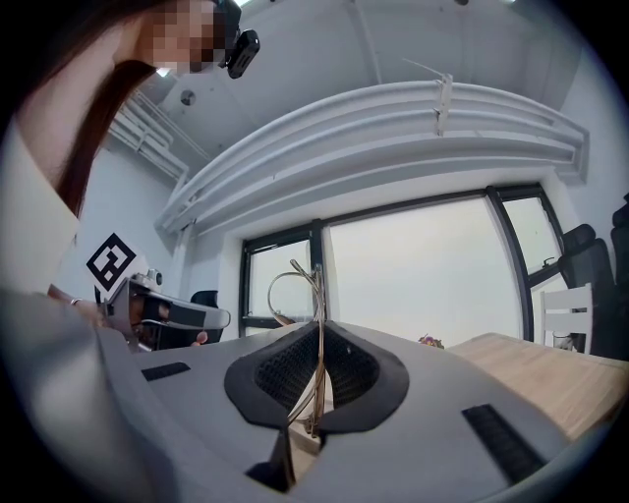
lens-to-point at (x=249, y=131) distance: 163.7 centimetres
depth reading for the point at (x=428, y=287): 95.0 centimetres
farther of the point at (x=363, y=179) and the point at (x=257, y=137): the point at (x=363, y=179)
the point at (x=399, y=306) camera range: 99.3 centimetres
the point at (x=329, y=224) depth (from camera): 133.7 centimetres
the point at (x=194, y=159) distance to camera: 171.7 centimetres
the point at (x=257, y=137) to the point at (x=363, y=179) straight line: 76.1 centimetres
